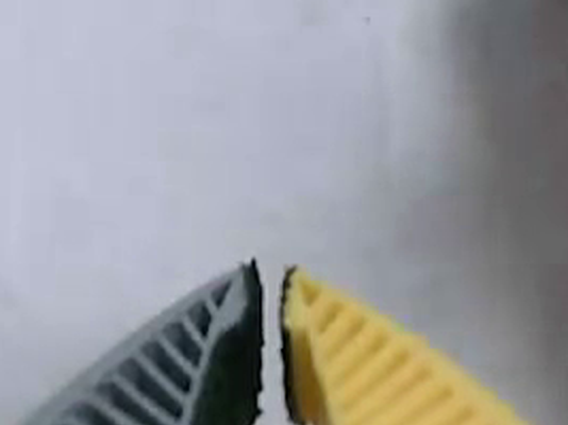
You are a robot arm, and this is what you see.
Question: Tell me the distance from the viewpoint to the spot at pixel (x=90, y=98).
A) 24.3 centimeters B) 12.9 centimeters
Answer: A)

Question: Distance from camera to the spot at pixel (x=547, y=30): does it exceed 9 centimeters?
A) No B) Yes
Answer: B)

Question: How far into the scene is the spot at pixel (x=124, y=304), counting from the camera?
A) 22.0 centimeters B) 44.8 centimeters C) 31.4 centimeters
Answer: A)

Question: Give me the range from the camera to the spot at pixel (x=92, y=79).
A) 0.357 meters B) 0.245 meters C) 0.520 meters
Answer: B)

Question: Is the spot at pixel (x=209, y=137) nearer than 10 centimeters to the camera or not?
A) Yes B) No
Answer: B)

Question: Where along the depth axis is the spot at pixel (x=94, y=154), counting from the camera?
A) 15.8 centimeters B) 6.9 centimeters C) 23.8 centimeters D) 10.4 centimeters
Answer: C)

